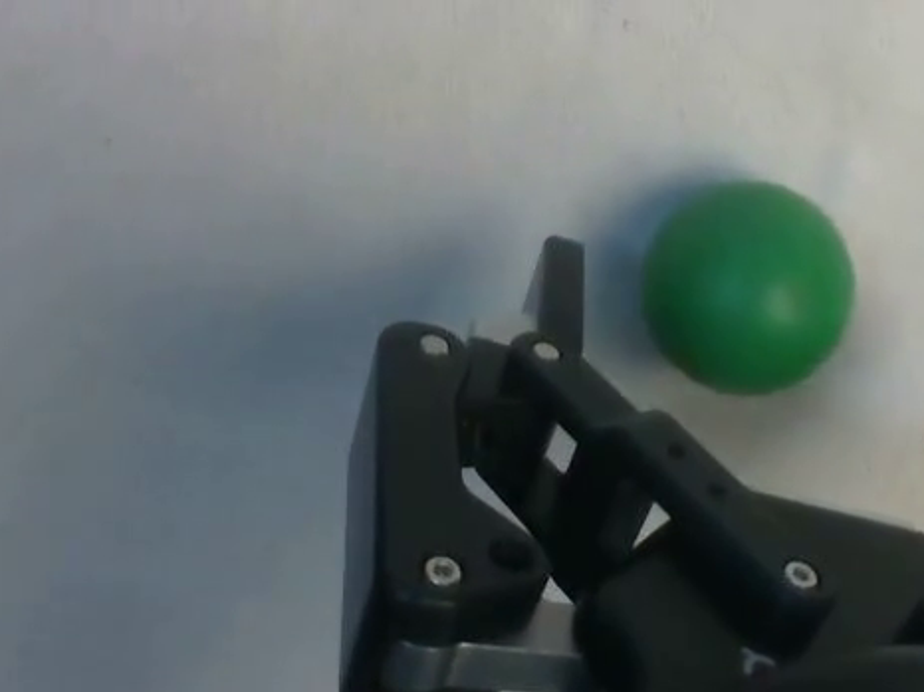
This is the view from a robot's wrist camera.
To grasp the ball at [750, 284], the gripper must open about 4 centimetres.
